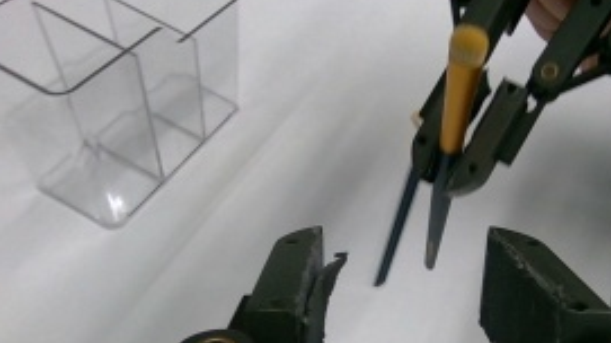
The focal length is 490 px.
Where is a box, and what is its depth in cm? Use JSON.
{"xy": [100, 91], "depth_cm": 21.4}
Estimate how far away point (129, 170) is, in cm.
26.5
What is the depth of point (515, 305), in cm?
8.7
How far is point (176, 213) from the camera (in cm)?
29.5
